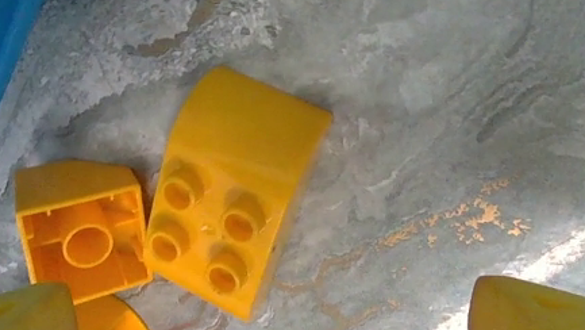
Prompt: Does the yellow slope brick seen at <233, 188> fall inside a 2 cm band around the gripper's pointing axis? (Note: this means at most that distance away.)
Response: yes

Prompt: If we want the gripper farther from the hollow yellow brick seen at <81, 229>, do we nudge it right or left?
Response: right

Prompt: do the fingertips overshoot the hollow yellow brick seen at <81, 229> when the gripper goes 7.1 cm forward?
Response: yes

Prompt: If we drive the gripper forward 1.9 cm, do the fingertips go past the point where they'd be even with the yellow slope brick seen at <233, 188>?
Response: no

